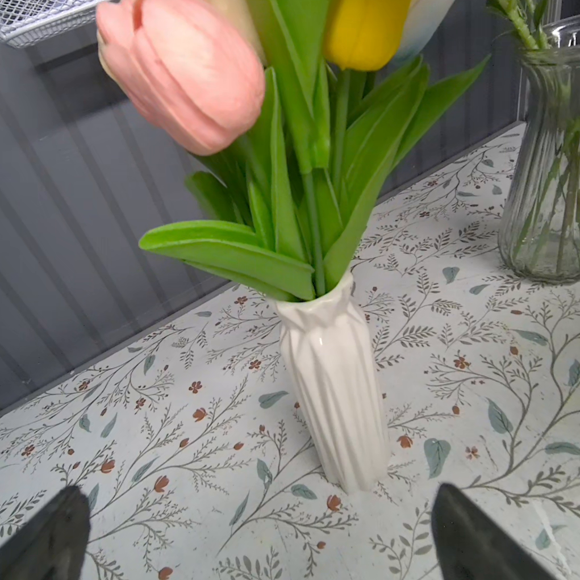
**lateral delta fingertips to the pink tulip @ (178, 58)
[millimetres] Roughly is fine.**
left: 20

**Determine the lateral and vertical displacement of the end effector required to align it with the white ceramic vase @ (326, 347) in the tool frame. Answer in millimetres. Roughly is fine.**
right: 41, then down: 43

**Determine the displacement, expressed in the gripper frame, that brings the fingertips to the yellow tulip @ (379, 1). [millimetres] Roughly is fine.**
right: 41, then up: 110, then forward: 92

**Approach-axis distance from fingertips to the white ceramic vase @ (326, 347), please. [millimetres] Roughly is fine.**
123

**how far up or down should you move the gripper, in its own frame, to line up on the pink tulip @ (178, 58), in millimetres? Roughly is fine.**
up: 93

